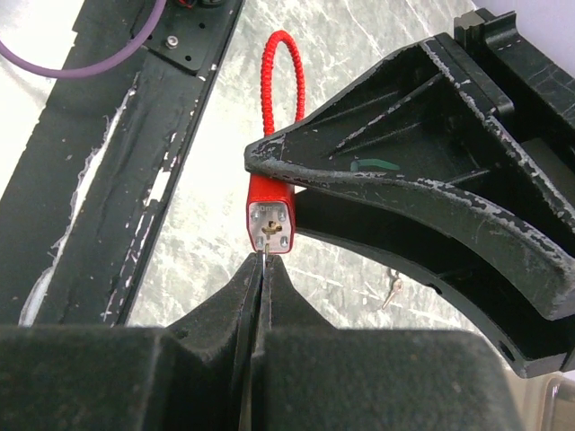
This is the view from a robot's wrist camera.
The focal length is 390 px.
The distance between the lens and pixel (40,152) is 31.8 centimeters.
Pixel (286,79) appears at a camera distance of 44.6 centimeters.
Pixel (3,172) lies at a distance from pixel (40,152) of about 3.2 centimeters.
